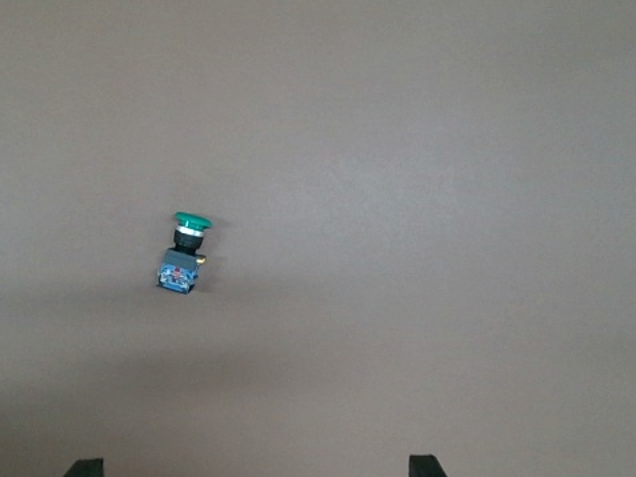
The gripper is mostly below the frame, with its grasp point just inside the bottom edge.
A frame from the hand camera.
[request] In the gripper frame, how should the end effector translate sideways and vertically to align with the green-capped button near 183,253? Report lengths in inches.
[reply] It's 3.7in to the left and 1.7in up in the gripper's frame.
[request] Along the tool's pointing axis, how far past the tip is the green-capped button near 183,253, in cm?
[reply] Roughly 35.9cm ahead of the tips.
